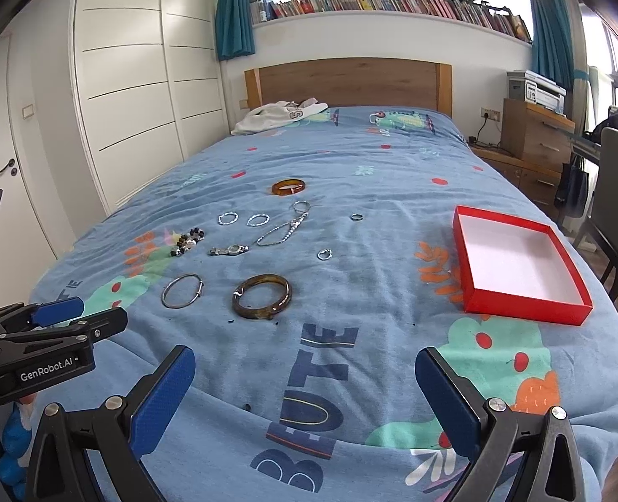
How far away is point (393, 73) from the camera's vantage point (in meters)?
1.463

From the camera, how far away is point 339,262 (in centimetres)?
34.6

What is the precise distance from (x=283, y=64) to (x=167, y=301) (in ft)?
6.545

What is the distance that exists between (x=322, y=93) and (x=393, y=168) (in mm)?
1374

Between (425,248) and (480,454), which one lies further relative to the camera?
(425,248)

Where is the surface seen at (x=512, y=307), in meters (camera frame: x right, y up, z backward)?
(0.234, -0.059, -0.225)

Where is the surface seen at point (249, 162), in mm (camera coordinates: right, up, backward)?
(-196, 296, -813)

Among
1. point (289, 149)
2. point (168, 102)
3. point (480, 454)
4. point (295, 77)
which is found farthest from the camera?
point (295, 77)

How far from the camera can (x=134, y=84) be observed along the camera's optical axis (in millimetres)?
1002

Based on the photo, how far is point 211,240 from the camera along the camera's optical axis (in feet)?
1.434

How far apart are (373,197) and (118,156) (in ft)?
4.292

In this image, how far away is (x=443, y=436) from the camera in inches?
6.34

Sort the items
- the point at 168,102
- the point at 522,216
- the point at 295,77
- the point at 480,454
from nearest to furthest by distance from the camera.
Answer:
the point at 480,454
the point at 522,216
the point at 168,102
the point at 295,77

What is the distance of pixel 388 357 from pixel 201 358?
196 mm

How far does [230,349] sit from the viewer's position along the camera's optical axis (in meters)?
0.254

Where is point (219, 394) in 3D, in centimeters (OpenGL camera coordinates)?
(-9.0, -14.0, -21.8)

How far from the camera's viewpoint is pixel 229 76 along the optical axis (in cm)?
179.6

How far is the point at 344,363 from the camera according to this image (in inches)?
9.17

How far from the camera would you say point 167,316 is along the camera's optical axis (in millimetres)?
302

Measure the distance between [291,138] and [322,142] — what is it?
0.676ft

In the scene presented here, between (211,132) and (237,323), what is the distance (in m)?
2.002

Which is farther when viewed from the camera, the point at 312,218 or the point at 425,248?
the point at 312,218

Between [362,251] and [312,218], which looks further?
[312,218]
